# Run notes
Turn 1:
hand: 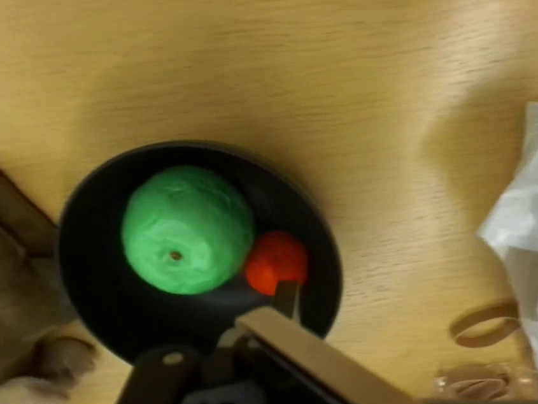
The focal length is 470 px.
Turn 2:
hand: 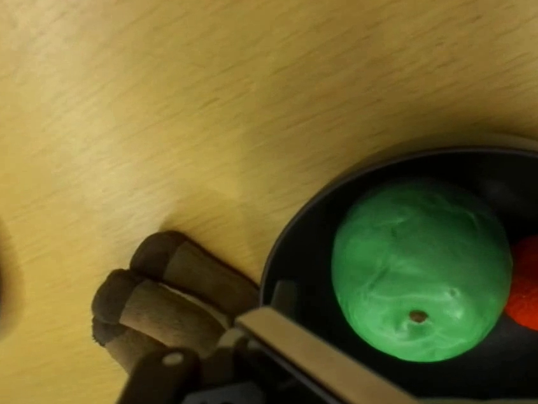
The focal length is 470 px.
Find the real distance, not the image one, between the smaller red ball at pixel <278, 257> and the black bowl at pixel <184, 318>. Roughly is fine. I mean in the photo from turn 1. approximately 101 millimeters
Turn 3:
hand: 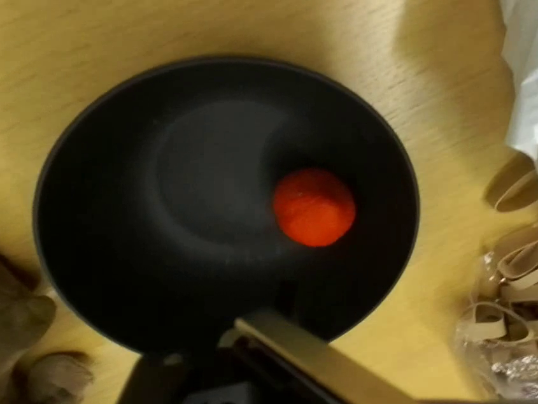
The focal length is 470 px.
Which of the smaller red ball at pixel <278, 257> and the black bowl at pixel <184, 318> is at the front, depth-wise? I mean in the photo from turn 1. the smaller red ball
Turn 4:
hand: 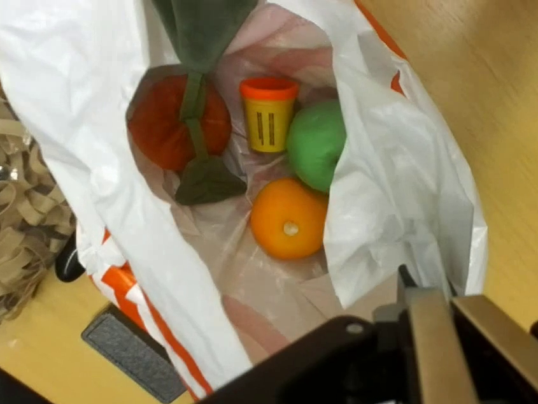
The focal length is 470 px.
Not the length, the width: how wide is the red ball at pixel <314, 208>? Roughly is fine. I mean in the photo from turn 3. approximately 43 millimeters
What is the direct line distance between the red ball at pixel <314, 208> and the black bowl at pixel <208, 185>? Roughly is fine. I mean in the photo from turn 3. approximately 67 millimeters
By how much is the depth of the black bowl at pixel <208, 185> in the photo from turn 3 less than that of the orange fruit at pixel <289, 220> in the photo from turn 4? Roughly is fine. 141 millimeters
